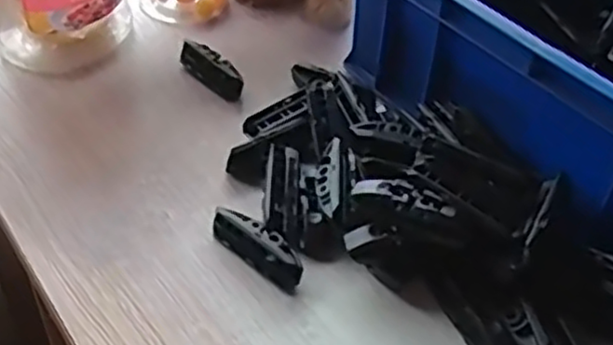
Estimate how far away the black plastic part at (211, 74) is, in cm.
58.7
